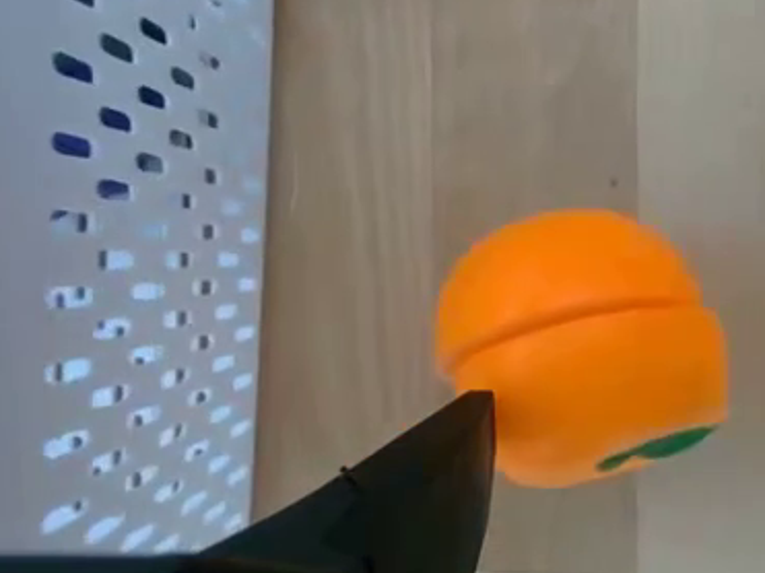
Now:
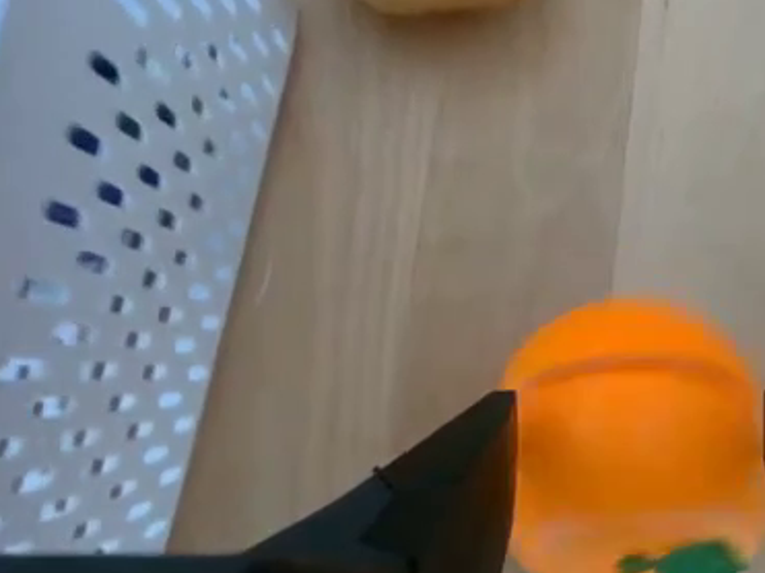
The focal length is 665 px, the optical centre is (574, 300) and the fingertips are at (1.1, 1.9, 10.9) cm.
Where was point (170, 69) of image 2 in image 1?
out of view
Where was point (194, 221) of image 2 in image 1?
[211, 137]
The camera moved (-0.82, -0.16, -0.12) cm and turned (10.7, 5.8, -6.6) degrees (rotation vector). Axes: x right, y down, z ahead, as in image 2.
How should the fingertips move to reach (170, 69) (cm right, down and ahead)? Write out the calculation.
Match in image 1: out of view, so can't triangulate
Depth by eye ≈ 10.9 cm
Right of the camera = (x − centre x) × depth ÷ focal length = (170 − 574) × 10.9 ÷ 665 = -6.6 cm
Down from the camera = (y − centre y) × depth ÷ focal length = (69 − 300) × 10.9 ÷ 665 = -3.8 cm
From the fingertips = (right, down, depth) − fingertips = (-6.6, -3.8, 10.9) − (1.1, 1.9, 10.9) = (-7.7, -5.7, 0.0) cm
Between the fingers? no
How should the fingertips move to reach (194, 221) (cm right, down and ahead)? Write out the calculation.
Match in image 1: (211, 137)
Lens distortion: small
Corrected for the turn = (211, 137) rotated by (-10.7, -5.8, 6.6) degrees = (148, 213)
Disparity in x = 148 − 194 = -46 px
Pixels from centre = 148 − 574 = -426 px
Depth = (focal length × move right − pixels from centre × move ahead) ÷ disparity = (665 × (-0.82) − (-426) × (-0.12)) ÷ (-46) = (-545.3 − 51.12) ÷ (-46) = -596.42 ÷ (-46) = 13.0 cm
Right of the camera = (x − centre x) × depth ÷ focal length = (194 − 574) × 13.0 ÷ 665 = -7.4 cm
Down from the camera = (y − centre y) × depth ÷ focal length = (221 − 300) × 13.0 ÷ 665 = -1.5 cm
From the fingertips = (right, down, depth) − fingertips = (-7.4, -1.5, 13.0) − (1.1, 1.9, 10.9) = (-8.5, -3.4, 2.1) cm
Between the fingers? no
